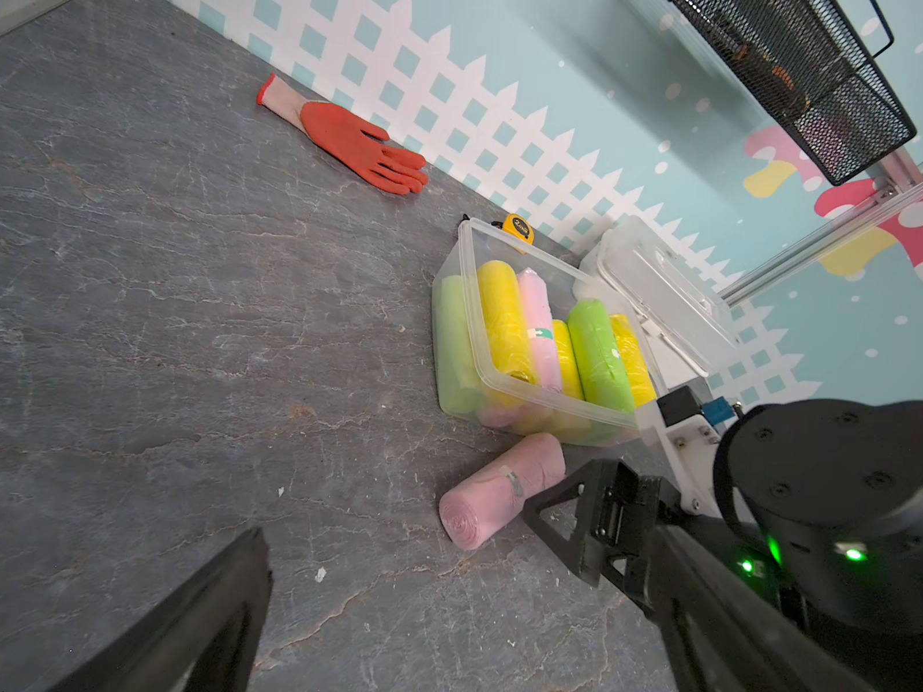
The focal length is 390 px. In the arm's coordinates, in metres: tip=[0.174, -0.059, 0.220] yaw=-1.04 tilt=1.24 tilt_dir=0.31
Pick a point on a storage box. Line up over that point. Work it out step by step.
Storage box: at (481, 395)
Going straight down, the gripper lands at: (267, 633)
Gap right in the picture ≈ 0.119 m
Gap up in the picture ≈ 0.162 m
Picture right, in the arm's axes = (cos(yaw), sin(yaw)) = (cos(-1.04), sin(-1.04)) = (0.506, -0.862)
Picture up, in the arm's axes = (-sin(yaw), cos(yaw)) = (0.862, 0.506)
Move = gap right * picture right + gap up * picture up = 0.119 * (0.506, -0.862) + 0.162 * (0.862, 0.506) = (0.200, -0.021) m
New position = tip + move = (0.174, -0.059) + (0.200, -0.021) = (0.374, -0.080) m
Distance to move = sqrt(0.200^2 + (-0.021)^2) = 0.201 m
Already lined up (within 0.02 m)? 0.201 >= 0.02, so no
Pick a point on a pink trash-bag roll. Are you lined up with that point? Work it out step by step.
Pink trash-bag roll: at (477, 508)
Going straight down, the gripper lands at: (267, 633)
Gap right in the picture ≈ 0.124 m
Gap up in the picture ≈ 0.077 m
Picture right, in the arm's axes = (cos(yaw), sin(yaw)) = (cos(-1.04), sin(-1.04)) = (0.506, -0.862)
Picture up, in the arm's axes = (-sin(yaw), cos(yaw)) = (0.862, 0.506)
Move = gap right * picture right + gap up * picture up = 0.124 * (0.506, -0.862) + 0.077 * (0.862, 0.506) = (0.129, -0.068) m
New position = tip + move = (0.174, -0.059) + (0.129, -0.068) = (0.303, -0.127) m
Distance to move = sqrt(0.129^2 + (-0.068)^2) = 0.146 m
Lined up (within 0.02 m)? 0.146 >= 0.02, so no
